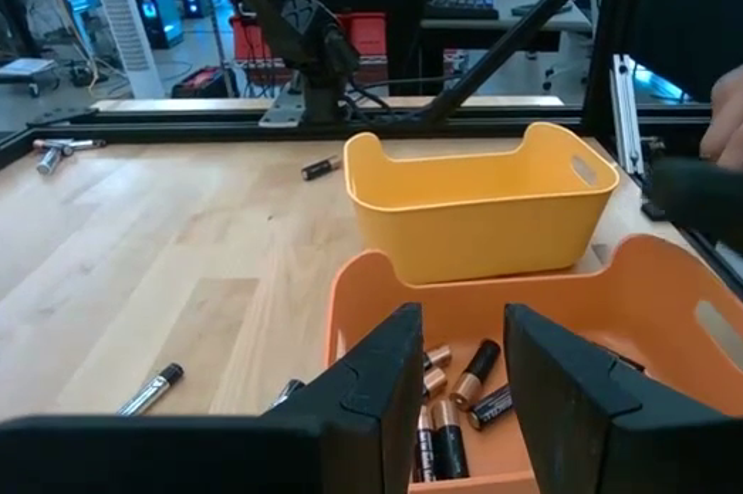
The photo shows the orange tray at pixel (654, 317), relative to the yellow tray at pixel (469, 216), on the right.
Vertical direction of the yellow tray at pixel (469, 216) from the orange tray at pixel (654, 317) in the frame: up
